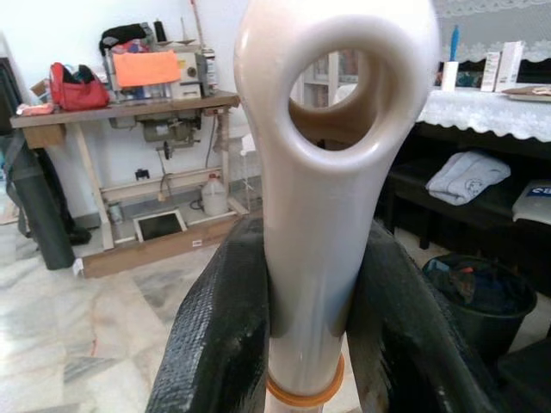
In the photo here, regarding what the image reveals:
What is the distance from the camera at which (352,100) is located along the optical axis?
0.219 feet

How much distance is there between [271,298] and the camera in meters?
0.08

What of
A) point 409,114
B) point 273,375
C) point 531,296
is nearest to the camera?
point 409,114

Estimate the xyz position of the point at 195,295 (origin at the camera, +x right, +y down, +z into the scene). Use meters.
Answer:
(-0.016, 0.017, 0.066)

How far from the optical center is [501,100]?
107.8 cm

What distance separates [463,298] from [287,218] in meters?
1.11

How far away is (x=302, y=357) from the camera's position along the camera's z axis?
83 millimetres

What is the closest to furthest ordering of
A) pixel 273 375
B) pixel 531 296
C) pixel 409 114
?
pixel 409 114 < pixel 273 375 < pixel 531 296

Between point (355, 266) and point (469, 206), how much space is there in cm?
122.1

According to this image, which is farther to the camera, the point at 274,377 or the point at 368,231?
the point at 274,377

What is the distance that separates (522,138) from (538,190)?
0.561 feet

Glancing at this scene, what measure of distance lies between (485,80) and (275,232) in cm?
140.1

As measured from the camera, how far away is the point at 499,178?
46.65 inches

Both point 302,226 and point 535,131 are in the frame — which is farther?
point 535,131

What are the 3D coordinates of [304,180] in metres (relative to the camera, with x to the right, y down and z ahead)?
(0.004, -0.004, 0.057)

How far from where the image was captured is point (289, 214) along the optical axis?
0.201 ft

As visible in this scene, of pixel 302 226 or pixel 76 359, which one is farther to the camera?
pixel 76 359

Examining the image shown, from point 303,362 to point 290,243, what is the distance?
38mm

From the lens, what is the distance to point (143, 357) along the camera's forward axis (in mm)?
1191

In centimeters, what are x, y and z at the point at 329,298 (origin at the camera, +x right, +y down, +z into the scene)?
(1.0, 1.9, 7.1)

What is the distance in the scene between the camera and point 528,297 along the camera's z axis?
0.98 m

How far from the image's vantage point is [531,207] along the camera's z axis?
1005mm
